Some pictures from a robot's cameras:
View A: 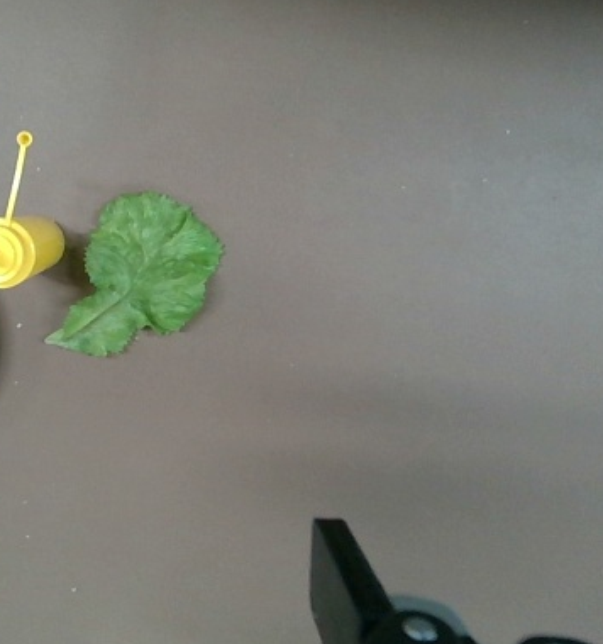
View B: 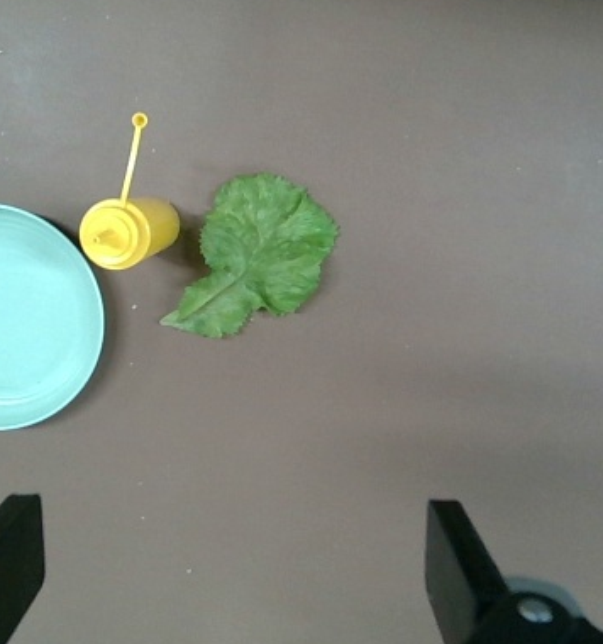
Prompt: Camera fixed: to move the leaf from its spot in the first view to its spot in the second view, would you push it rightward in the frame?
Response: Yes.

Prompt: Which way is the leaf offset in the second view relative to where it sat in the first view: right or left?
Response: Right.

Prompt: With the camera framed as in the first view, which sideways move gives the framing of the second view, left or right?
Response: Left.

